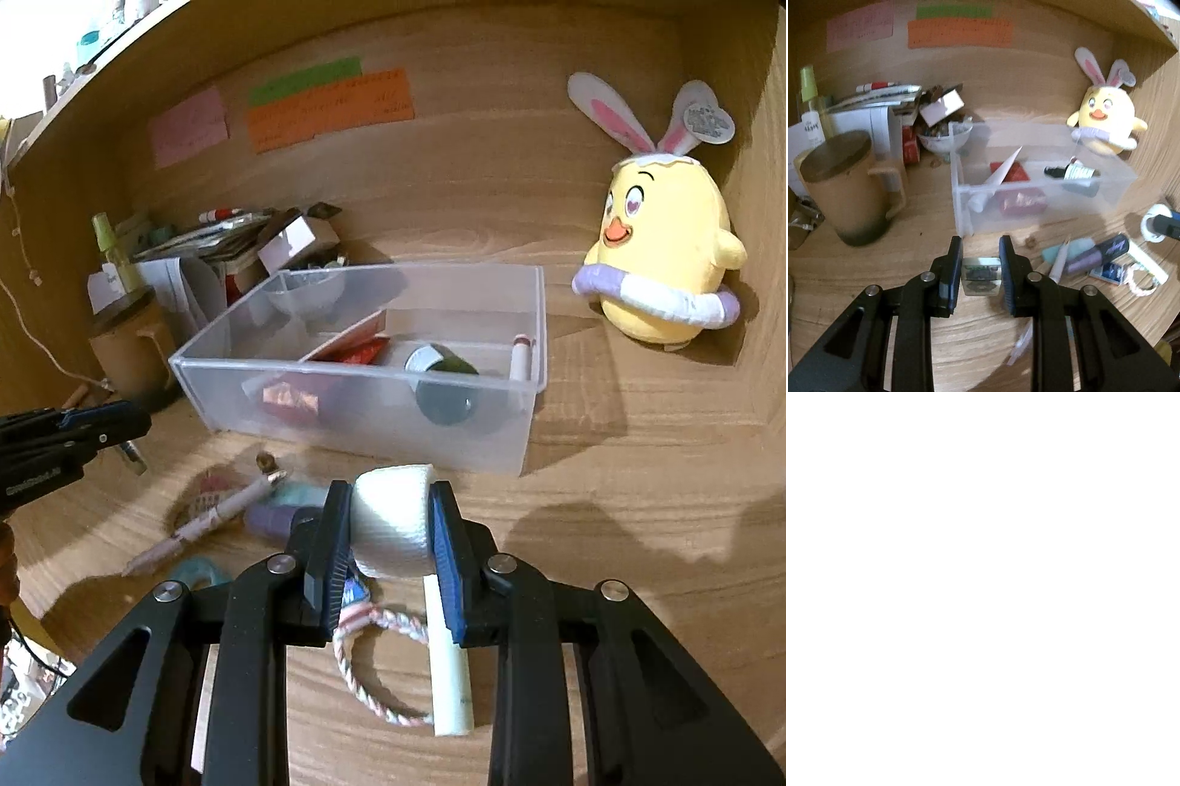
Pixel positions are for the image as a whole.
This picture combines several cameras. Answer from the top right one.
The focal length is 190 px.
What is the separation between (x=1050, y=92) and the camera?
385 mm

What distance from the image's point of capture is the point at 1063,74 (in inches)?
14.02

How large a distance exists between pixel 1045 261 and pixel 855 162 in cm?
21.2

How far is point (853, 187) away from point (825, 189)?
0.029 metres

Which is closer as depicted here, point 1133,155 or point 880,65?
point 880,65

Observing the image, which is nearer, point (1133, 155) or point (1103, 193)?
point (1103, 193)

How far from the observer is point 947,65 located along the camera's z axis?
29.5 centimetres

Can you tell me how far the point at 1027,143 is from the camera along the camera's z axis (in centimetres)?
31.9

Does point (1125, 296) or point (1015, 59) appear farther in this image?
point (1015, 59)

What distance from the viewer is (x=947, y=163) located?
0.329 m

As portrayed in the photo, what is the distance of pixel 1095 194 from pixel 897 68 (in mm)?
402

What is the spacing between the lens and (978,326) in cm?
13.9

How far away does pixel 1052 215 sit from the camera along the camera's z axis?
0.222 metres

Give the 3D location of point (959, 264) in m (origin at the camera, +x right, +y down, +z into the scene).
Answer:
(-0.013, 0.037, 0.096)

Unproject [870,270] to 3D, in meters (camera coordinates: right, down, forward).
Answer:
(-0.128, 0.085, 0.169)

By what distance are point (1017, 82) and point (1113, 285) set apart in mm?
417

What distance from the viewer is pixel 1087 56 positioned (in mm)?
302
